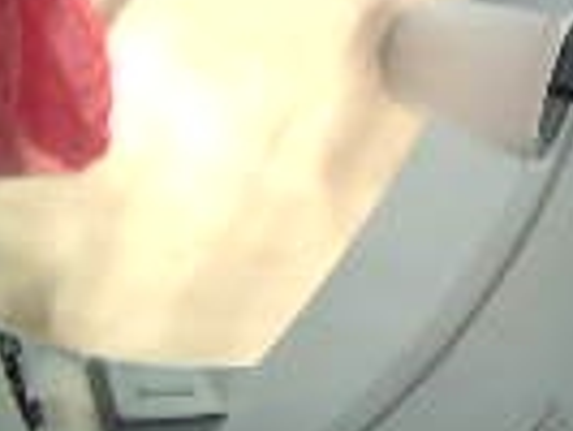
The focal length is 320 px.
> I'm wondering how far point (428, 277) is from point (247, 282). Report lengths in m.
0.598 m
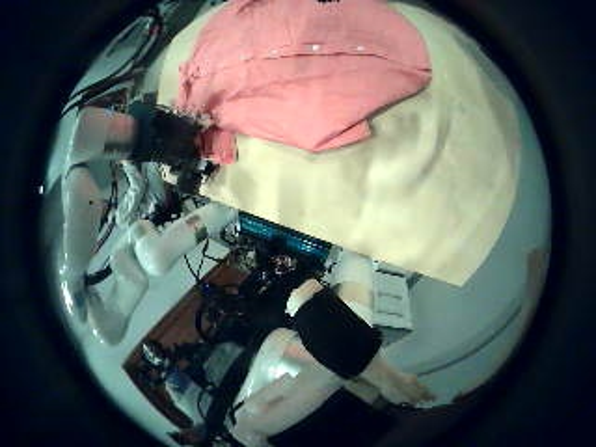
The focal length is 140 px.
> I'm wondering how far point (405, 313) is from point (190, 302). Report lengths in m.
1.922 m
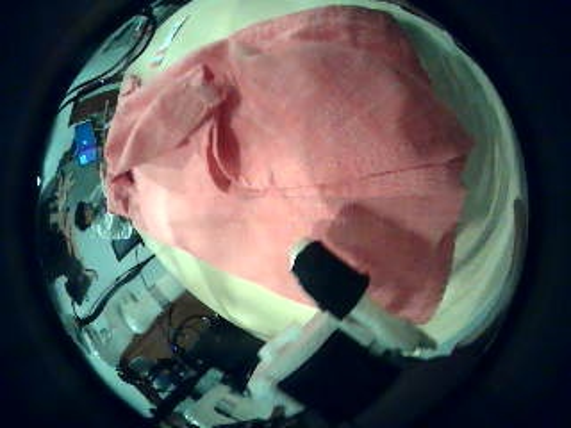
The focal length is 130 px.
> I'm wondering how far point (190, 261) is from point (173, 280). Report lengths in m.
0.341 m
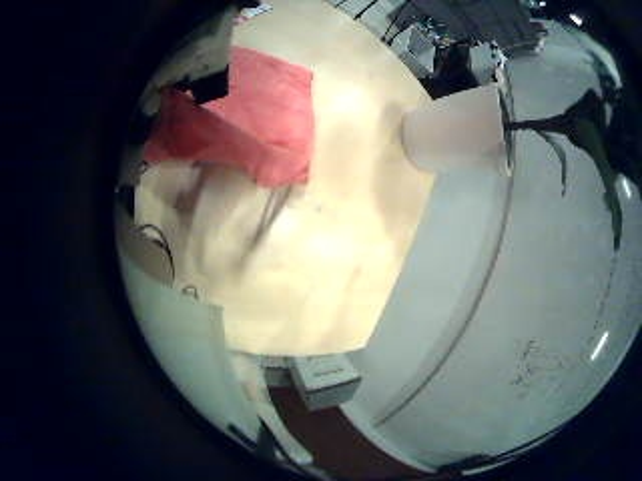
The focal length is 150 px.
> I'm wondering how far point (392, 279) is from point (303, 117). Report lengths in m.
0.390 m
